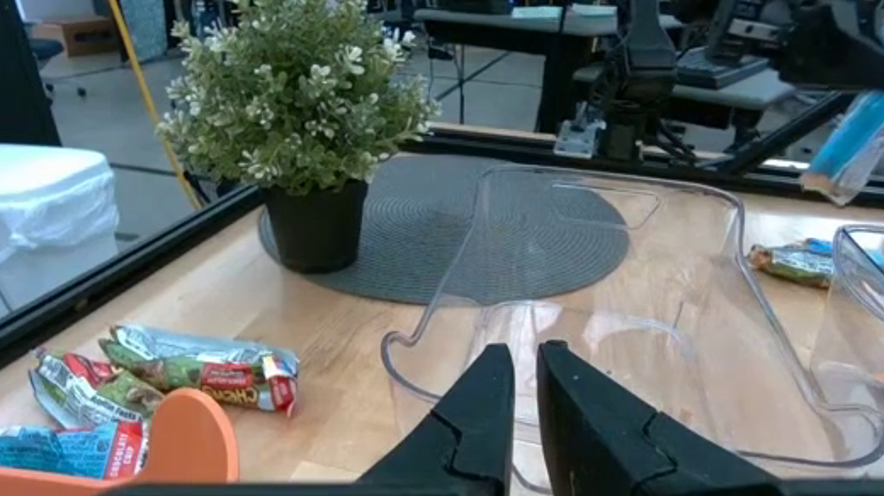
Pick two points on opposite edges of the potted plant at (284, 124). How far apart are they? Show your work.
True span ≈ 14.6 cm
Edge pixels: (228, 180), (381, 30)
Apparent span = √((381 - 228)² + (180 - 30)²) = 214 px
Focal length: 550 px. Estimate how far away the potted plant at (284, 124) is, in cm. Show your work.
Depth = focal length × true span / apparent span = 550 × 14.6 / 214 = 37.5 cm
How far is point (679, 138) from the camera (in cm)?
74.3
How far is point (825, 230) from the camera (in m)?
0.61
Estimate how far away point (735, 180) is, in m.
0.71
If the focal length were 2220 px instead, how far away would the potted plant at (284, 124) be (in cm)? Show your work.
Depth = focal length × true span / apparent span = 2220 × 14.6 / 214 = 151.5 cm
